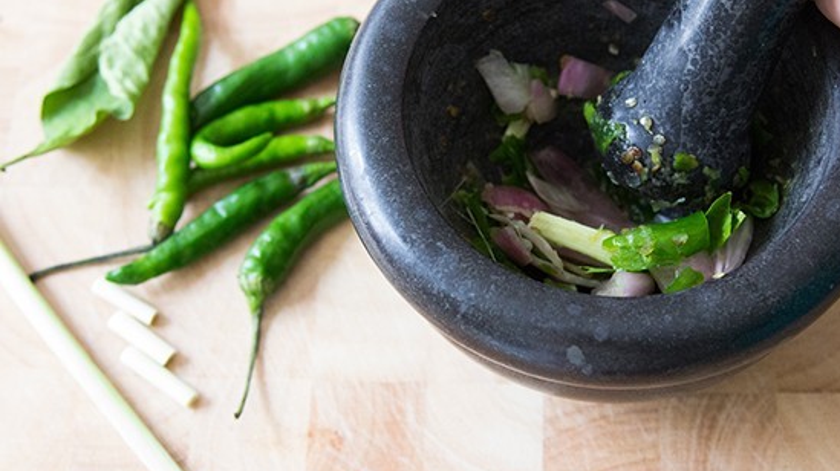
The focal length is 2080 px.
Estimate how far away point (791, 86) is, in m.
0.612
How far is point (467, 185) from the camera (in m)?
0.630
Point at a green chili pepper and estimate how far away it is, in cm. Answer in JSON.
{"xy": [175, 130], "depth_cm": 67.3}
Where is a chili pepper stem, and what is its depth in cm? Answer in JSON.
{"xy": [87, 262], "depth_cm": 66.3}
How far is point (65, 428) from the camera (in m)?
0.638
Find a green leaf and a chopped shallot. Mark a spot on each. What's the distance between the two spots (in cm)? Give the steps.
Green leaf: pixel (144, 35), depth ≈ 69.2 cm
Chopped shallot: pixel (574, 191), depth ≈ 64.4 cm
Difference across the image ≈ 15.1 cm
Depth difference = 69.2 − 64.4 = 4.8 cm
Total distance = √(difference across the image² + depth difference²) = √(15.1² + 4.8²) = 15.8 cm
